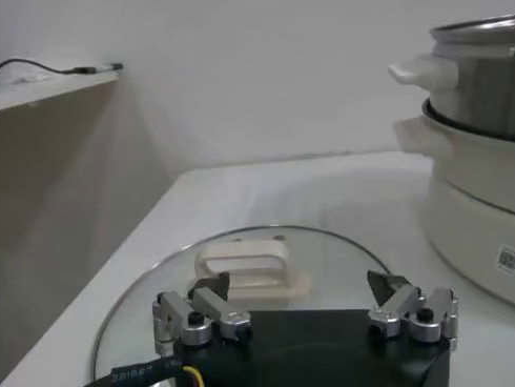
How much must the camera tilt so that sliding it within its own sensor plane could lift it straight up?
About 25°

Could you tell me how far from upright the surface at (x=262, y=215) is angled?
About 90°

